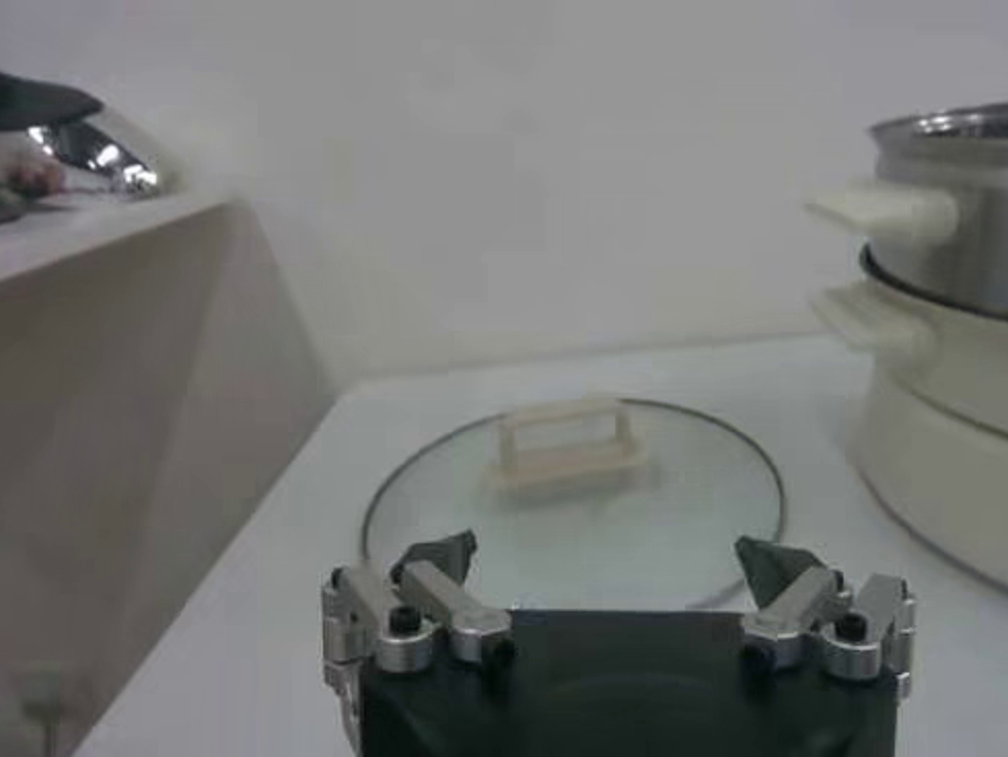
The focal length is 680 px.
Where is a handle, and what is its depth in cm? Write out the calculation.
Position in the image: (902, 214)
Edge pixels: (812, 200), (958, 224)
Apparent span = √((958 - 812)² + (224 - 200)²) = 148 px
True span ≈ 7.1 cm
Depth = focal length × true span / apparent span = 680 × 7.1 / 148 = 32.6 cm
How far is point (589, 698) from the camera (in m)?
0.135
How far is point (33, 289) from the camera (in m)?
0.654
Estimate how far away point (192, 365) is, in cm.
69.4
